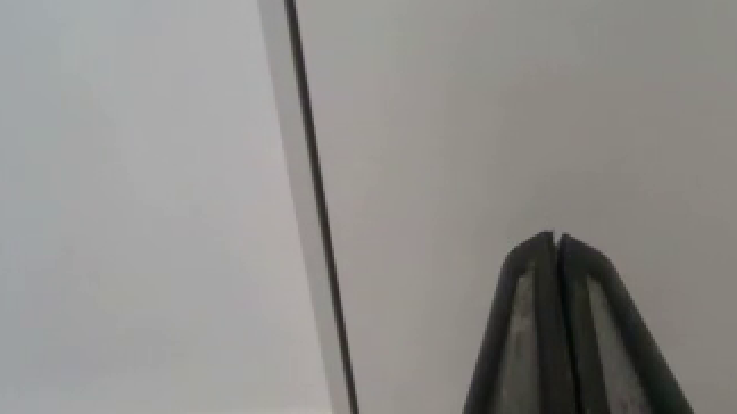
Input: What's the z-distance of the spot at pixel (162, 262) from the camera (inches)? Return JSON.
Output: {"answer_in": 25.1}
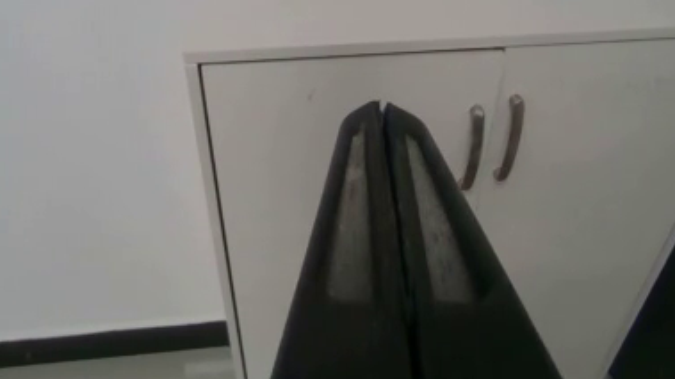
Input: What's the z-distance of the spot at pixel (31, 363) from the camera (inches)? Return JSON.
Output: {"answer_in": 40.3}
